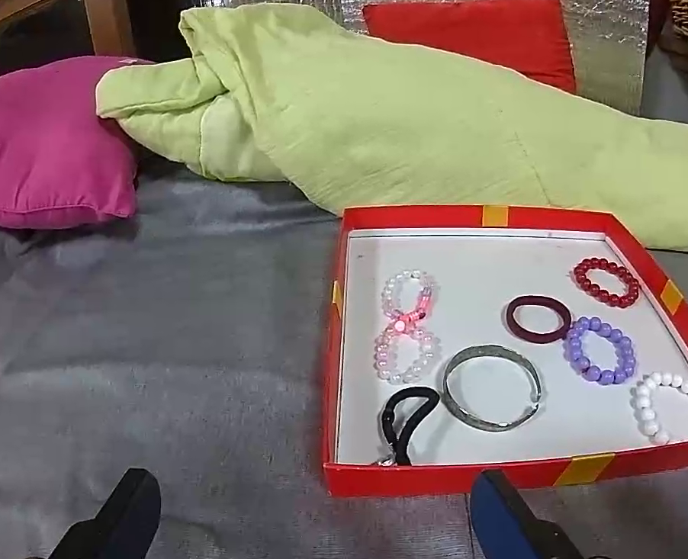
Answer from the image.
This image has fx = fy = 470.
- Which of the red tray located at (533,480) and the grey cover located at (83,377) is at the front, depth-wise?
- The red tray
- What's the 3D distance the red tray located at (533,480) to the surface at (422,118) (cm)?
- 32.6 cm
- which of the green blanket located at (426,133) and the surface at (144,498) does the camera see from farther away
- The green blanket located at (426,133)
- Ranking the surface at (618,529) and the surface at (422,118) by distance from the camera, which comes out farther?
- The surface at (422,118)
